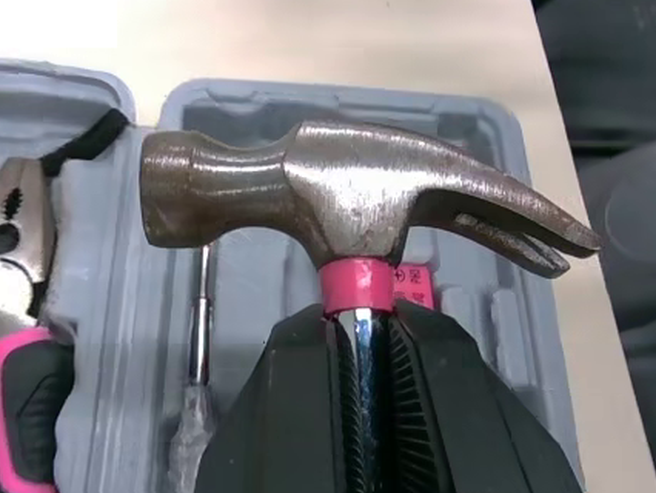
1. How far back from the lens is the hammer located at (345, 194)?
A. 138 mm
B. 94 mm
B. 94 mm
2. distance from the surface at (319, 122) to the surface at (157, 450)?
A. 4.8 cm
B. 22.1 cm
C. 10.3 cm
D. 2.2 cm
C. 10.3 cm
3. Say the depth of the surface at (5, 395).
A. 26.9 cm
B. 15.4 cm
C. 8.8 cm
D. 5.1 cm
B. 15.4 cm
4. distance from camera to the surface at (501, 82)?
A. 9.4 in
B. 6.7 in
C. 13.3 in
A. 9.4 in
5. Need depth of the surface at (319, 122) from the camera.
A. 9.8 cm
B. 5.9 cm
A. 9.8 cm
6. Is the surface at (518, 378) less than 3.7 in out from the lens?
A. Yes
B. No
B. No
